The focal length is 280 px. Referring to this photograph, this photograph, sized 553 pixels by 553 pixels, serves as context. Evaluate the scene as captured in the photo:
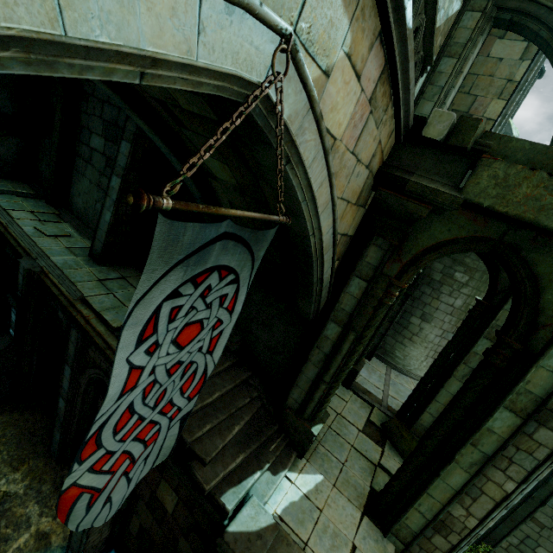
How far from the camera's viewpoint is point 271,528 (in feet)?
17.4

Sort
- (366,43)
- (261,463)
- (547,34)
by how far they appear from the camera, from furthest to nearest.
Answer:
1. (547,34)
2. (261,463)
3. (366,43)

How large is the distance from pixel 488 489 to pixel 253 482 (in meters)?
4.55

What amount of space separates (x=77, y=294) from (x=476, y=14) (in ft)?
44.3

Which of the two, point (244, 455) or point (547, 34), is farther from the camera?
point (547, 34)

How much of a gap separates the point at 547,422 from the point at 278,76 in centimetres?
656

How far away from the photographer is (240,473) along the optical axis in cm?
597

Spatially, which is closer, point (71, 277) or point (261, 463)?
point (261, 463)

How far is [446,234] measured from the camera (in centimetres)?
517

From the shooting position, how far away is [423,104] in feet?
27.6

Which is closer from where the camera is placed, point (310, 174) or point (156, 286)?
point (156, 286)

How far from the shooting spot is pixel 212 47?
5.42 feet

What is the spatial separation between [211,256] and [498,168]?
16.5 feet

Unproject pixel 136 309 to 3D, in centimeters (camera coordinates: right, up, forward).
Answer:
(-105, -25, 206)

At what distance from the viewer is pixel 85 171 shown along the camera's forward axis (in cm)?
1141

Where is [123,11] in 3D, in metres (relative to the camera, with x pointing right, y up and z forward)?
(-0.69, 1.21, 1.26)

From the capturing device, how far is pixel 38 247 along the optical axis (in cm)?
901

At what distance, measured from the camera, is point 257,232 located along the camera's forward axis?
2.73m

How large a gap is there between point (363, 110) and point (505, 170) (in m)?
2.71

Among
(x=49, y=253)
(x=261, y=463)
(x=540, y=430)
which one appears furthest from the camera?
(x=49, y=253)

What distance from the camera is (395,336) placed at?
1378 cm

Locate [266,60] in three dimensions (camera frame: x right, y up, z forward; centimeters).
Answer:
(-7, 156, 200)

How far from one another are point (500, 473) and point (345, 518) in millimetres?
3381
